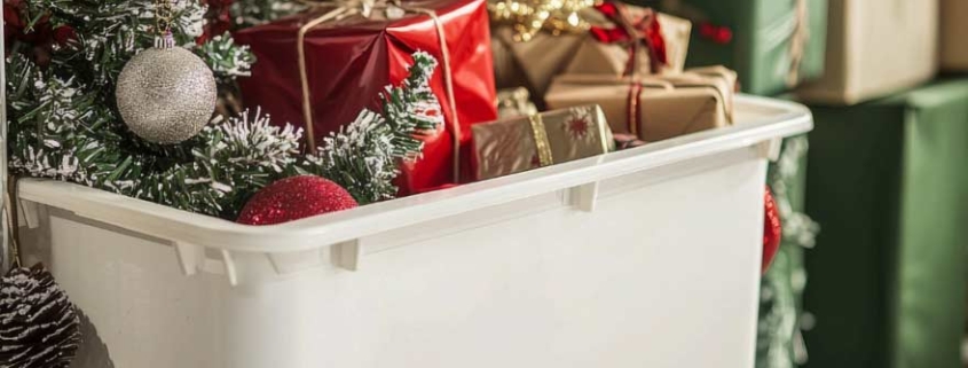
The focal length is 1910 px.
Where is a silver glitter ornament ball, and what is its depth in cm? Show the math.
Position in the image: (166, 94)
Opposite edges: (116, 95), (217, 94)
Span in the image = sqrt((217 - 116)**2 + (95 - 94)**2) = 101 px
Real span ~ 6.9 cm
Depth = focal length * real span / span in the image = 1910 * 6.9 / 101 = 130.5 cm
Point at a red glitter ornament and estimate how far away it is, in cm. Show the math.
Position in the image: (296, 201)
Opposite edges: (242, 210), (348, 192)
Span in the image = sqrt((348 - 242)**2 + (210 - 192)**2) = 108 px
Real span ~ 7.2 cm
Depth = focal length * real span / span in the image = 1910 * 7.2 / 108 = 127.3 cm
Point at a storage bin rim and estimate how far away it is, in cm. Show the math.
Position in the image: (414, 204)
Opposite edges: (24, 198), (809, 130)
Span in the image = sqrt((809 - 24)**2 + (198 - 130)**2) = 788 px
Real span ~ 52.0 cm
Depth = focal length * real span / span in the image = 1910 * 52.0 / 788 = 126.0 cm
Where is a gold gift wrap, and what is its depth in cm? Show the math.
Position in the image: (653, 100)
Opposite edges: (545, 98), (731, 104)
Span in the image = sqrt((731 - 545)**2 + (104 - 98)**2) = 186 px
Real span ~ 15.9 cm
Depth = focal length * real span / span in the image = 1910 * 15.9 / 186 = 163.3 cm
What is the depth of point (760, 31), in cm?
193.7
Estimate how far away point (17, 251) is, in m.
1.327
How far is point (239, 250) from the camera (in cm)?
116.9
